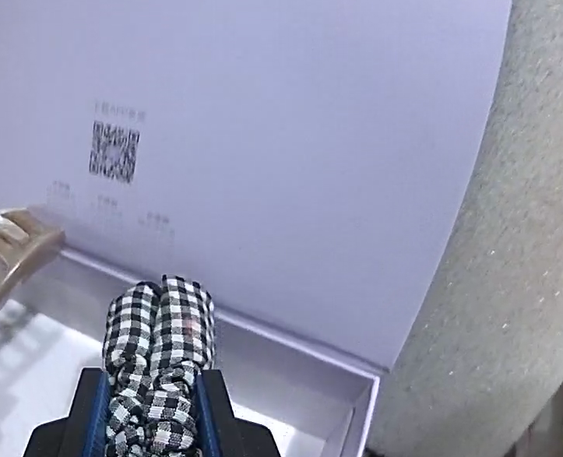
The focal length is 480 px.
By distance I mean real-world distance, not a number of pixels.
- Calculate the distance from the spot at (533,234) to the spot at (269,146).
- Around 8.5 centimeters.
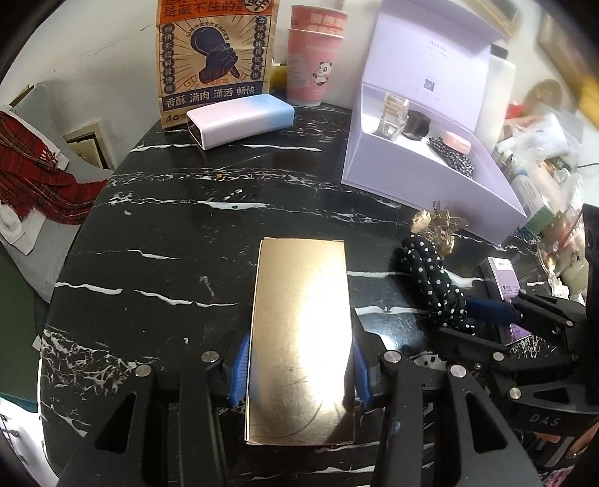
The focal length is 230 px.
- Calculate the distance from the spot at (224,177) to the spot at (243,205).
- Around 4.3 centimeters.
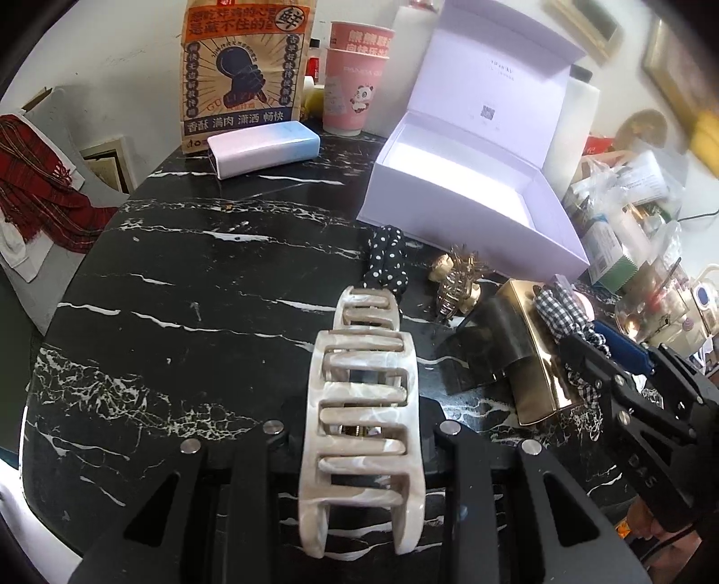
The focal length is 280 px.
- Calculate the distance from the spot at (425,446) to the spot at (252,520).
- Around 5.3 centimeters.
